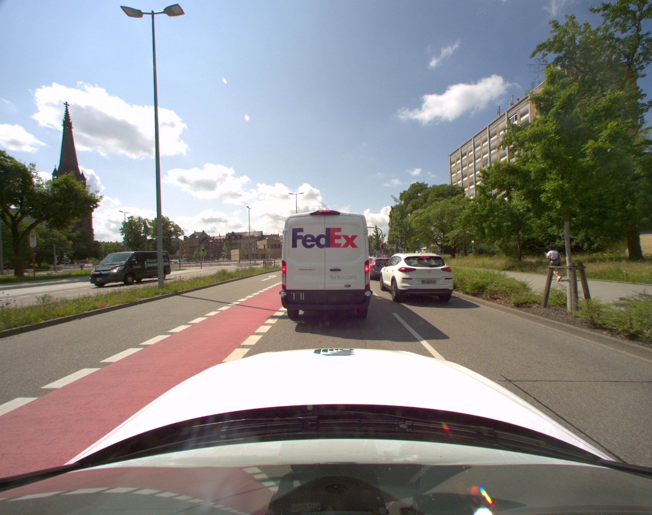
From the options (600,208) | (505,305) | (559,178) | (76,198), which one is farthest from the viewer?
(76,198)

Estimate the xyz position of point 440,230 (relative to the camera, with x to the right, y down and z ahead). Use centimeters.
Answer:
(1457, -330, 3240)

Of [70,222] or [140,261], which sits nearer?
[140,261]

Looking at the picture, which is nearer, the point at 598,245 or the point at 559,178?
the point at 559,178

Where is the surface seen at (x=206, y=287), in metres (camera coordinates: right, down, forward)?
(-6.24, 1.54, 12.27)

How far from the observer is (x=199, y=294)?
1023 cm

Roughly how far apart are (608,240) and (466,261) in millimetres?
12338

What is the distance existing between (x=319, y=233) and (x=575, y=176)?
5738 mm

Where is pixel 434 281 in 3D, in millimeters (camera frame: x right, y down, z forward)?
(3223, 788, 7600)

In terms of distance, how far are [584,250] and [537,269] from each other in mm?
15465

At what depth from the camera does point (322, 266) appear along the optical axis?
17.0ft

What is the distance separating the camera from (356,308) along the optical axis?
202 inches

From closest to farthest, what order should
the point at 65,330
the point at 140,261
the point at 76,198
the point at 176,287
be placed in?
the point at 65,330, the point at 176,287, the point at 140,261, the point at 76,198

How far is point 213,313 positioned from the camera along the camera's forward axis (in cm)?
672

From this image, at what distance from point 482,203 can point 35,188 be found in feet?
125

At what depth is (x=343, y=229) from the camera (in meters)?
5.36

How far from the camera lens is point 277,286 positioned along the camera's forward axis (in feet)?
41.5

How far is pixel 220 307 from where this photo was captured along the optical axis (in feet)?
24.9

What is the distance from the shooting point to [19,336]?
4.86 metres

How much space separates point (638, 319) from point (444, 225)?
29.4m

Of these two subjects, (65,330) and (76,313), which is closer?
(65,330)

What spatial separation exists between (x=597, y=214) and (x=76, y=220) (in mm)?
41757

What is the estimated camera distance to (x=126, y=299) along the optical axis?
783 cm
